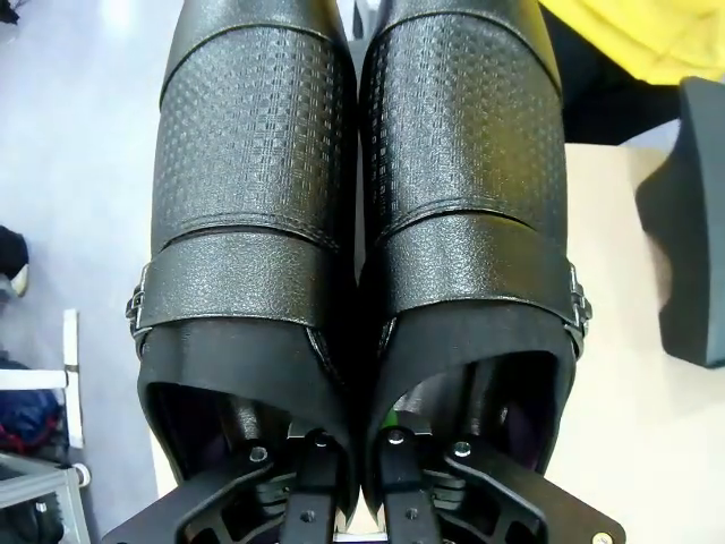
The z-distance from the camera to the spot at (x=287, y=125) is 11.4 cm.
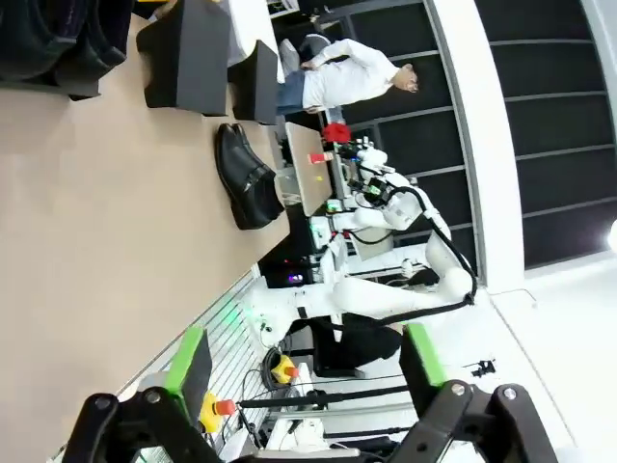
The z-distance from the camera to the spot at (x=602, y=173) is 318.7 cm.
